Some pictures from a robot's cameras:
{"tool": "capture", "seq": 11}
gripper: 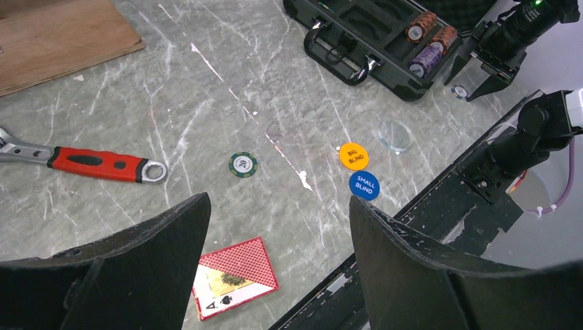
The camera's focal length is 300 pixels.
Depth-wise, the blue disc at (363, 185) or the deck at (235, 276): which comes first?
The deck.
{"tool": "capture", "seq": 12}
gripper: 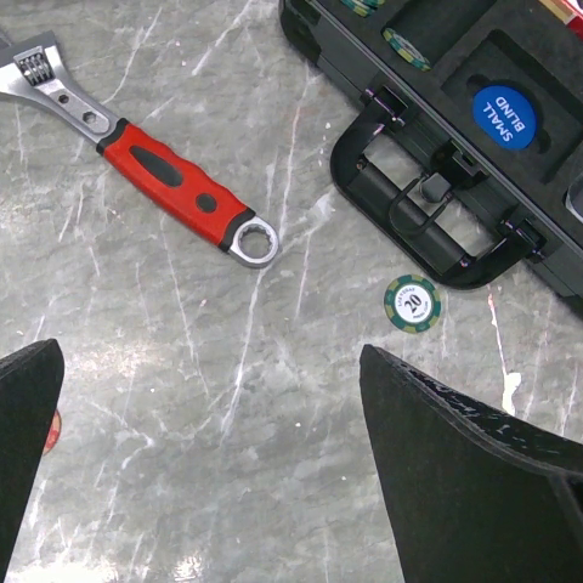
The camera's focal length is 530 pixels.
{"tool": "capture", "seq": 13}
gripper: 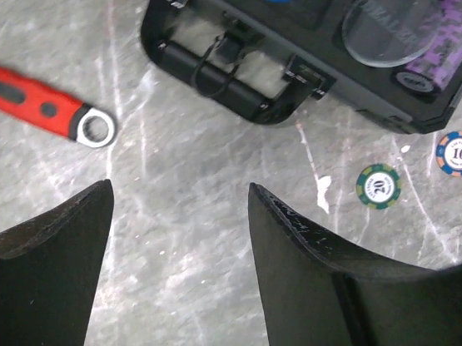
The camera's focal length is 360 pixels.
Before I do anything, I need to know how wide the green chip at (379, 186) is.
About 4.0 cm.
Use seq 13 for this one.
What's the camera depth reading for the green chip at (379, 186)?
About 31.5 cm.
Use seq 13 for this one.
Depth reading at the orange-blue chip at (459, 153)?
About 31.6 cm.
